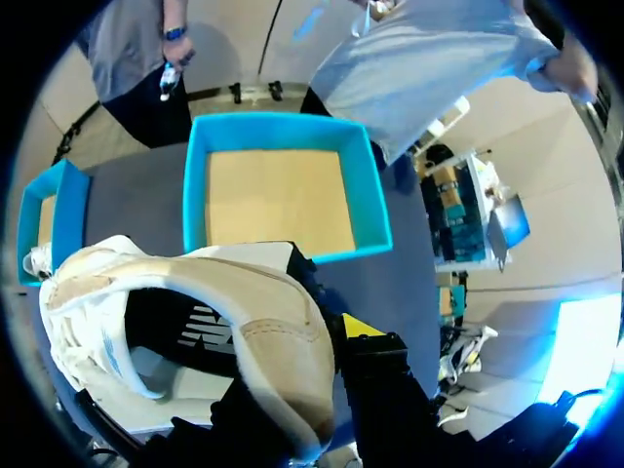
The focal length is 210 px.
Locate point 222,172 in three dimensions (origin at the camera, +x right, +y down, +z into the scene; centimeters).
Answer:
(-24.1, -15.9, 42.0)

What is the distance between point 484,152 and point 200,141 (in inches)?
90.62

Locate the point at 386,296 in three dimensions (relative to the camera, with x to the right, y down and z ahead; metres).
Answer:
(0.171, 0.160, 0.542)

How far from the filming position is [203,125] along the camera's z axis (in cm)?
30.7

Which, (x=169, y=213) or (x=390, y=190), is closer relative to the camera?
(x=169, y=213)

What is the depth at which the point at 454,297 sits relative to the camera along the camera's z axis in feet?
5.50

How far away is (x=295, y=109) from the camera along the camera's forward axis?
4.677 feet

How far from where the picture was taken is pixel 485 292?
1.51 metres

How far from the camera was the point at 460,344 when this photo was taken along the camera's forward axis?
1.07 metres

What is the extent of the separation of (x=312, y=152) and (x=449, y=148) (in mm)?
2166

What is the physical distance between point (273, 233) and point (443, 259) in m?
1.43

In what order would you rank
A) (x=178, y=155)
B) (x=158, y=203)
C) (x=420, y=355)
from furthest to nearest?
(x=420, y=355)
(x=178, y=155)
(x=158, y=203)

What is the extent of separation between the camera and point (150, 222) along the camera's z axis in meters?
0.34

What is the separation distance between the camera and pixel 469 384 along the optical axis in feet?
4.02

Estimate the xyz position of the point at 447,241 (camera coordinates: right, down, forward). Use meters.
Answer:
(0.916, 0.010, 1.356)

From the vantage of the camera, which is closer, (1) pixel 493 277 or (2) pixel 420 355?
(2) pixel 420 355

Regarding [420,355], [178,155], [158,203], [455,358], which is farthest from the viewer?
[455,358]

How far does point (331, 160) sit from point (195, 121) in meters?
0.36

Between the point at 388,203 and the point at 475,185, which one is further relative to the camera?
the point at 475,185

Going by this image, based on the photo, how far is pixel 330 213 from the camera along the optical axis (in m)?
0.51

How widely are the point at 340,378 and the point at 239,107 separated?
5.797 ft

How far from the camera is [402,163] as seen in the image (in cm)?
65.6

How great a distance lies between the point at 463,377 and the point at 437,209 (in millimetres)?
1674
